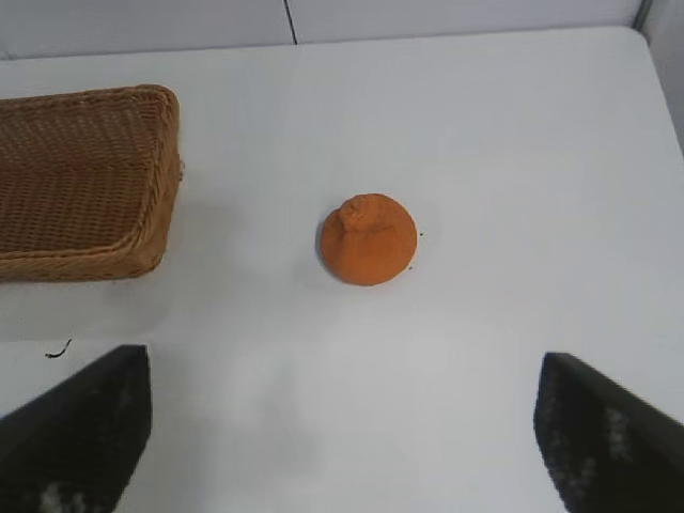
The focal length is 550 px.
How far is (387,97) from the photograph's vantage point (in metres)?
0.594

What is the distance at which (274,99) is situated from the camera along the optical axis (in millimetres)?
609

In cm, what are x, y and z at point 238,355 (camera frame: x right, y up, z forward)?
(-8.9, -9.3, 45.9)

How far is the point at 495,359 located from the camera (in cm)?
43.3

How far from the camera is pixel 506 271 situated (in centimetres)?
47.2

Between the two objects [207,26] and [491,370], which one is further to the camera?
[207,26]

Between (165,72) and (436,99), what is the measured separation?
1.052 feet

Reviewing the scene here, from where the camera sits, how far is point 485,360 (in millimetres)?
434

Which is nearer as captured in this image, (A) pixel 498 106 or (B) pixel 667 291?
(B) pixel 667 291

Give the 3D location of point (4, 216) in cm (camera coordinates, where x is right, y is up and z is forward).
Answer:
(-33.8, 2.8, 54.9)

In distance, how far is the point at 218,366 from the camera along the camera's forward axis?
1.494ft

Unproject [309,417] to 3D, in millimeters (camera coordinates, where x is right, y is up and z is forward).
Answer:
(-28, -134, 426)

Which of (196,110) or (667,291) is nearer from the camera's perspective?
(667,291)

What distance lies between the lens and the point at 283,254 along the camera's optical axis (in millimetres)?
504

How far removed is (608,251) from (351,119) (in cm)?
28.2

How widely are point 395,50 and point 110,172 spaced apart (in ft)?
1.114

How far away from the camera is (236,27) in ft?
2.087

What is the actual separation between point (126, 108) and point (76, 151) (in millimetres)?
81

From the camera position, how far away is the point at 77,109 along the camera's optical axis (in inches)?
20.59

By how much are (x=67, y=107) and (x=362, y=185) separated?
288 mm

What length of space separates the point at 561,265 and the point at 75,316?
0.428 m
